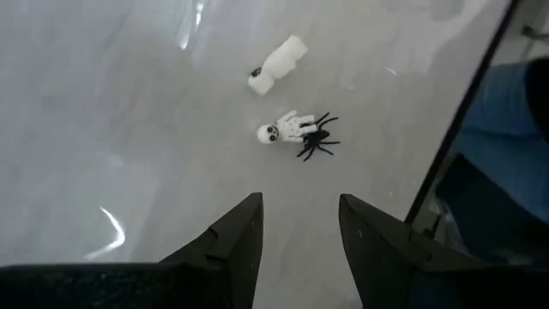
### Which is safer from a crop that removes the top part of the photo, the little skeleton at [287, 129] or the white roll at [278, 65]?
The little skeleton

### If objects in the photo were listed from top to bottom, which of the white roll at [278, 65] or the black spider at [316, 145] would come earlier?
The white roll

